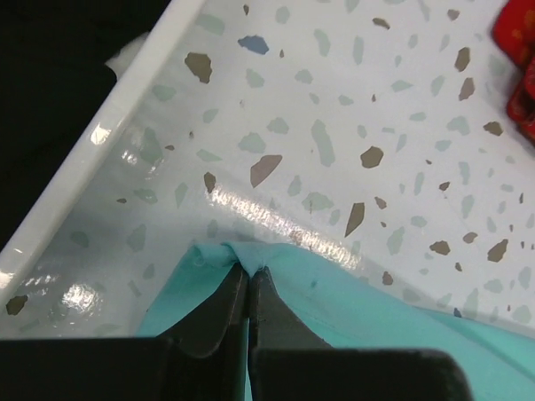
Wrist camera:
how much left or right till im lined up with the cloth at pixel (x=505, y=364)
Use centimetres. Answer in a sentence.
Answer:
To be in line with the cloth at pixel (x=505, y=364), the fingertips should slide 19.4 cm to the right.
Distance of the cloth at pixel (x=505, y=364) from the lens, in centimetres? Answer in a sentence.
Answer:
The camera sees the cloth at pixel (x=505, y=364) at a depth of 27.1 cm.
